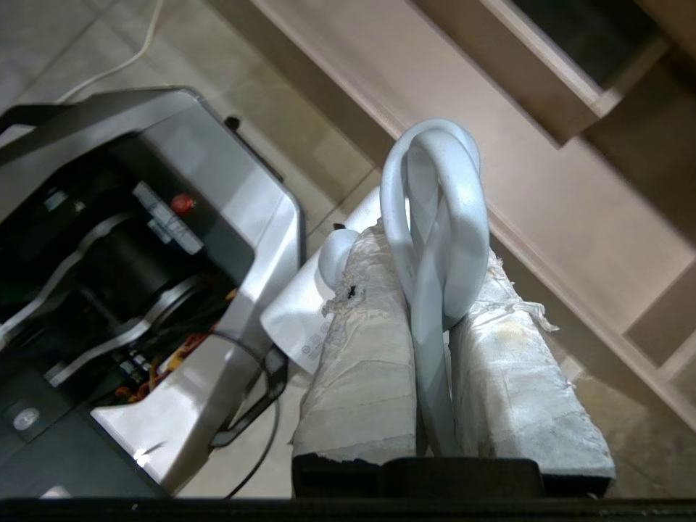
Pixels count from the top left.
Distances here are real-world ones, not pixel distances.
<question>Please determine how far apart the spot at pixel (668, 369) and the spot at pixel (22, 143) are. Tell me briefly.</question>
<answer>My estimate is 33 inches.</answer>
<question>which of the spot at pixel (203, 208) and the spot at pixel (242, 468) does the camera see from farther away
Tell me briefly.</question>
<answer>The spot at pixel (242, 468), I'd say.</answer>
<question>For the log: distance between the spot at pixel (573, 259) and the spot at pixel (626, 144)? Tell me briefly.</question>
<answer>Estimated: 7 inches.</answer>
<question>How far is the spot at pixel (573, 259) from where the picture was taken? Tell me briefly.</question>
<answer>The camera is 23 inches from the spot at pixel (573, 259).</answer>
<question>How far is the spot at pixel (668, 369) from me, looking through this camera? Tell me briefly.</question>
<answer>It's 20 inches away.</answer>
